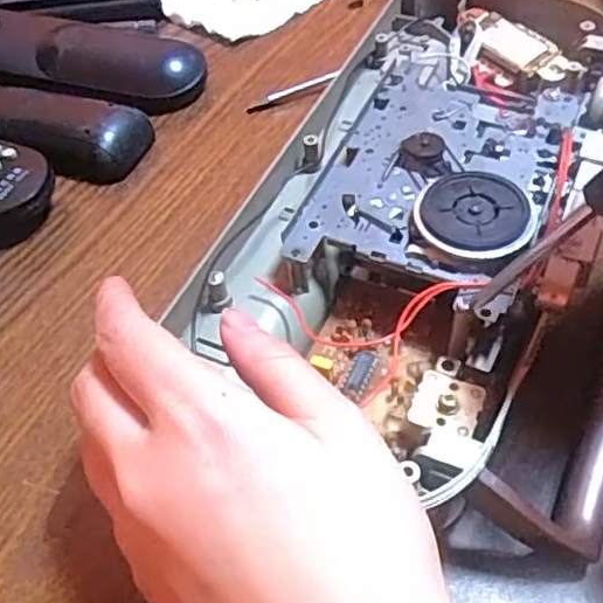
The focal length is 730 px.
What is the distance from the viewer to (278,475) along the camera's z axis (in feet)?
0.548

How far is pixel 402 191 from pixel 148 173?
0.154m

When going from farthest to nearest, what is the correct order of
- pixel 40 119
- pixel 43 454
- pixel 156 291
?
pixel 40 119 → pixel 156 291 → pixel 43 454

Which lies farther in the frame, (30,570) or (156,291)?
(156,291)

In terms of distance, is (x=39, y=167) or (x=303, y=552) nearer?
(x=303, y=552)

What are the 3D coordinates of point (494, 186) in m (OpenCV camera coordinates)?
(0.070, -0.042, 0.261)

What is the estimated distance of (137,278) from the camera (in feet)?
1.077

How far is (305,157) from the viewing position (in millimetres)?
306

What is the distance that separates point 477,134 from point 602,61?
0.282 feet

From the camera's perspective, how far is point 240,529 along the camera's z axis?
0.532ft

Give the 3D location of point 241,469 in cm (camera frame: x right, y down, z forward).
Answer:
(-1.4, 3.8, 16.6)

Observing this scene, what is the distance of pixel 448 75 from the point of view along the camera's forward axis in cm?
34.8

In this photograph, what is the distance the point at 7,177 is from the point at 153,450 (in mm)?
216

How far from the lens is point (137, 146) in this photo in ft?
1.223

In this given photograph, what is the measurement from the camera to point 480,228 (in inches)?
9.84

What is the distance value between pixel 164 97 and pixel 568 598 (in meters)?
0.309

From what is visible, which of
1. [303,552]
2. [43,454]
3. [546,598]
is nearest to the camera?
[303,552]

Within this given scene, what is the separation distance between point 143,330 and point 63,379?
121mm

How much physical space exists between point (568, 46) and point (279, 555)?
11.68 inches

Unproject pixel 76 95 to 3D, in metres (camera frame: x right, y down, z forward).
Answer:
(-0.120, -0.110, 0.384)

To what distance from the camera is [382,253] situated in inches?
10.05

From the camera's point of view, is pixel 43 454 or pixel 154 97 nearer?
pixel 43 454

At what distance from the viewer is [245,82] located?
41.8 centimetres
